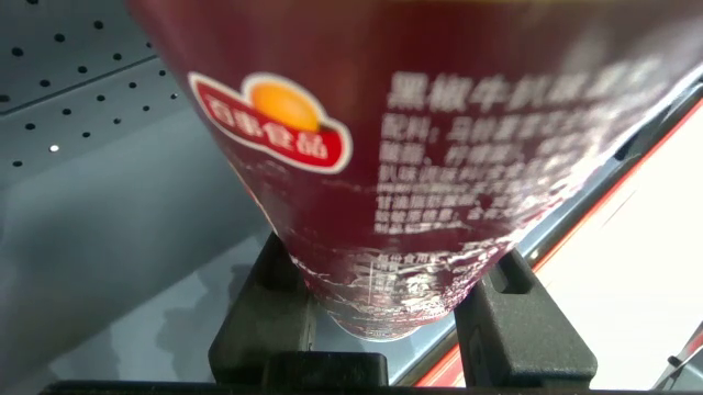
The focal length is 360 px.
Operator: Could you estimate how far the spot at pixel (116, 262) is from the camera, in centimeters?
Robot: 24.0 centimeters
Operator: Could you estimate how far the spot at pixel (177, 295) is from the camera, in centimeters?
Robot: 23.2 centimeters
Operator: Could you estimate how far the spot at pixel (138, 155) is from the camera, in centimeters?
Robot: 28.9 centimeters
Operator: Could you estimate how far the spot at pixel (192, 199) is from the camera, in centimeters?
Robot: 27.0 centimeters
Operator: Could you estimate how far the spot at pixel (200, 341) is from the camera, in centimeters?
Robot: 21.9 centimeters
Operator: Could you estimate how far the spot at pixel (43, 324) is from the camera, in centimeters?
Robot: 21.5 centimeters
